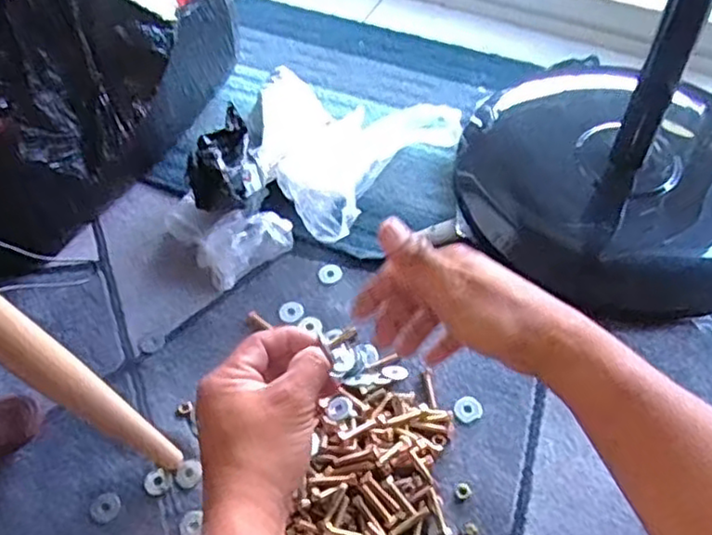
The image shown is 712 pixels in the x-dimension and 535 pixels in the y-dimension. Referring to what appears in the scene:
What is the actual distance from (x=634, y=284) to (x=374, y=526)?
0.434 metres

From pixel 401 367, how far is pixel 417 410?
0.048 metres

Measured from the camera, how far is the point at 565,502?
58.2cm

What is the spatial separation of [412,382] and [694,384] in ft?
0.865

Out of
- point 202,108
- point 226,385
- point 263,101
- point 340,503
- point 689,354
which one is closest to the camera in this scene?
point 226,385

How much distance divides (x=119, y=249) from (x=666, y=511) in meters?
0.608

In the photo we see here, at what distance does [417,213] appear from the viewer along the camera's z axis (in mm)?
767

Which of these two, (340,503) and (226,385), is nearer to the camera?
(226,385)

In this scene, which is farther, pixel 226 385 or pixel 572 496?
pixel 572 496

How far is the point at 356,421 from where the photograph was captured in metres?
0.616

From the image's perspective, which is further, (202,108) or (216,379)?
(202,108)

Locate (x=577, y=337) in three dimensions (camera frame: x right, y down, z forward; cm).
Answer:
(13.2, 4.2, 40.6)

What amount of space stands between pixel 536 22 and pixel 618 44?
0.125 metres

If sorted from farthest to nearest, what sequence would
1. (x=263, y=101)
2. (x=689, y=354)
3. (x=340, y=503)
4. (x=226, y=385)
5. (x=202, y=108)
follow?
(x=202, y=108)
(x=263, y=101)
(x=689, y=354)
(x=340, y=503)
(x=226, y=385)

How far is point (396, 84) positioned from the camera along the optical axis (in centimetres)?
89.7

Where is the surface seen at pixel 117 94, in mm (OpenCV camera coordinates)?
(-209, -152, 597)

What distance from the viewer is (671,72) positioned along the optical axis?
2.106ft

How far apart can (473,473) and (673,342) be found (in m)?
0.239

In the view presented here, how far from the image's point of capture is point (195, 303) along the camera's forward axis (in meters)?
0.721

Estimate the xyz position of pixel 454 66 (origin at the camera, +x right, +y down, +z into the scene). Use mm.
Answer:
(129, -265, 905)

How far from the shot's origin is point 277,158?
72.6cm

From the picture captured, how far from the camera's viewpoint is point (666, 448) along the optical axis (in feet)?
1.207

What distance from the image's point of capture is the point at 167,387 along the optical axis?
2.164 ft
